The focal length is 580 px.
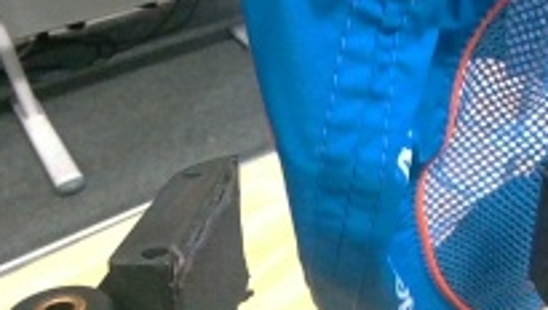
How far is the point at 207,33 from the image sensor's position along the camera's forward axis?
2.175 metres

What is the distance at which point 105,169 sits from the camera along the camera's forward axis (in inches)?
62.41

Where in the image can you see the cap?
(466,92)

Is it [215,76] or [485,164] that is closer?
[485,164]

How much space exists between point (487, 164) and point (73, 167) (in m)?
1.510

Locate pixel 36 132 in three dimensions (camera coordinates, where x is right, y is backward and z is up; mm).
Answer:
(-634, -1641, 59)

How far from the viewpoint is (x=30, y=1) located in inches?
63.85

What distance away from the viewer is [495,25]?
11.5cm

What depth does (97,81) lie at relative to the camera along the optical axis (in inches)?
76.68

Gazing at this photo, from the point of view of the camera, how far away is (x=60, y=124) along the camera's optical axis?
176.1 centimetres

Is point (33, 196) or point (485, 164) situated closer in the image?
point (485, 164)

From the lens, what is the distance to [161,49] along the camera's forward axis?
2.092 meters

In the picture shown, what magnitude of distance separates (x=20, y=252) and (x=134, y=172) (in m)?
0.340

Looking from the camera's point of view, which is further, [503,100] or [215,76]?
[215,76]

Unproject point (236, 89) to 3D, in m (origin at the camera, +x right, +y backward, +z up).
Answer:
(-0.112, -1.862, 0.204)

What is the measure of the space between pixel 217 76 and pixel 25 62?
648 mm

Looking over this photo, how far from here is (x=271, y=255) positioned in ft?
1.654

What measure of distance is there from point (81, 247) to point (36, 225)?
3.250ft
